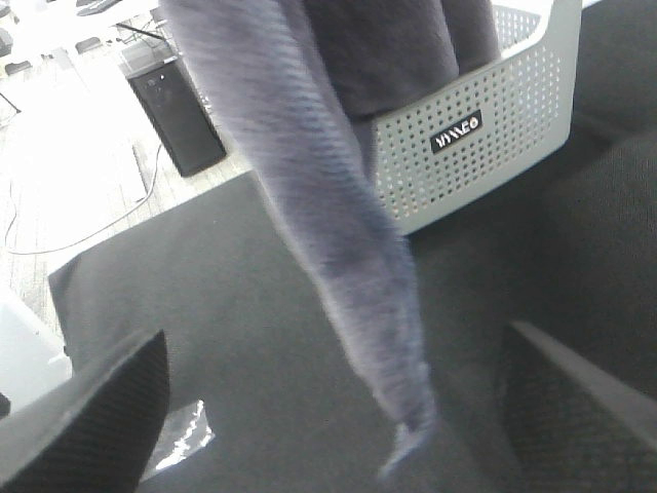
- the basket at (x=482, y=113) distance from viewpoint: 18.4 in.
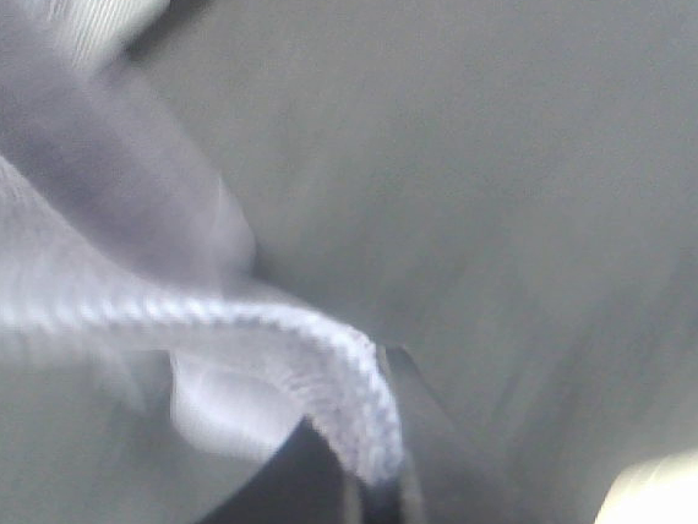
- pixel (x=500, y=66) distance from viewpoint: 27.7 in.
